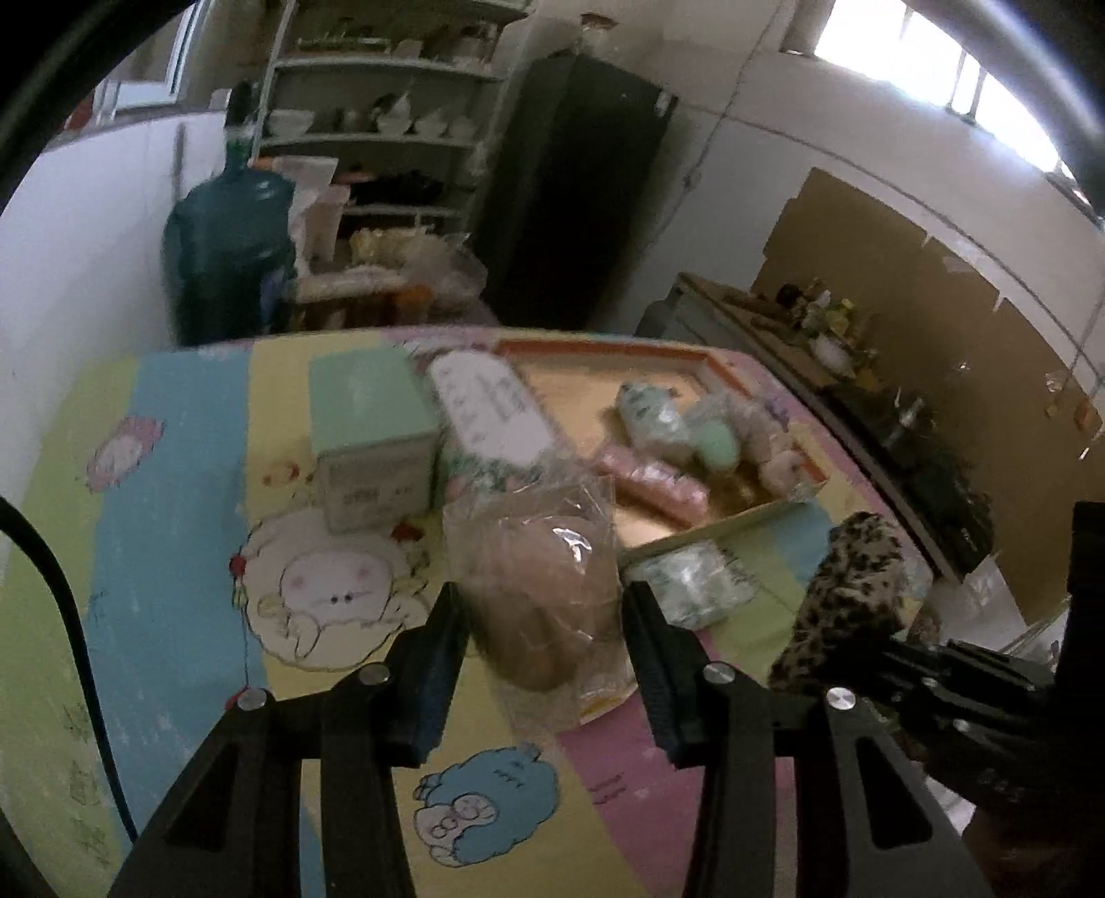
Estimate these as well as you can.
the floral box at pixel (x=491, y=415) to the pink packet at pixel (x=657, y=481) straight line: 13.6cm
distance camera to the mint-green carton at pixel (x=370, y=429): 19.8cm
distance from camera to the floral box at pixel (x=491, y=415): 24.3cm
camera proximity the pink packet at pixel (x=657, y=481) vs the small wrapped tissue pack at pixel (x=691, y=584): the small wrapped tissue pack
